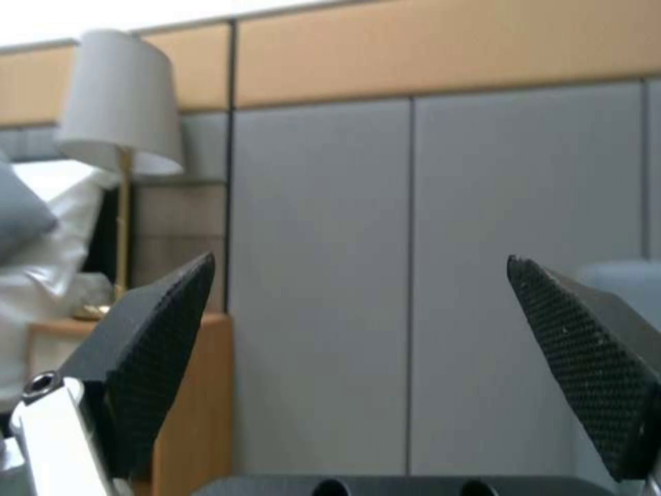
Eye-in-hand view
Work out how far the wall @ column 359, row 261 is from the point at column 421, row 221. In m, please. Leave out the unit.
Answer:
0.185
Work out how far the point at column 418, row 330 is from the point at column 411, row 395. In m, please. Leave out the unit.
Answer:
0.137
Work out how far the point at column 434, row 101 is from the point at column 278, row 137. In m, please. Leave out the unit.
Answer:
0.448
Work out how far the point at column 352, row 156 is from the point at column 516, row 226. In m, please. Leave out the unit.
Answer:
0.441
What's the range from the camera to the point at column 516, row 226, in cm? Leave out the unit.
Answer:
82.6
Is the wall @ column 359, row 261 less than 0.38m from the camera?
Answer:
Nope.
